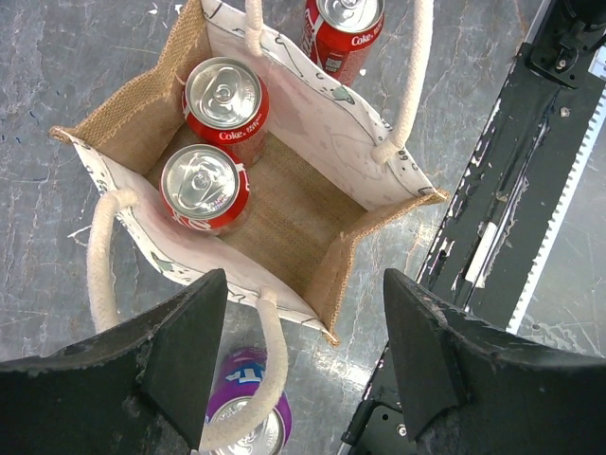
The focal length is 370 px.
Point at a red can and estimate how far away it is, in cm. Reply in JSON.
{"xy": [204, 190], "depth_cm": 25.6}
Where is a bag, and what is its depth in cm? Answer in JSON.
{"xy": [335, 177], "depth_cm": 36.4}
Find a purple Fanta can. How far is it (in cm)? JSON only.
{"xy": [242, 367], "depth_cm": 29.8}
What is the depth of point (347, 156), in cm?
31.0
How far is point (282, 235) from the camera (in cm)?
37.5
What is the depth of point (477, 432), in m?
0.068
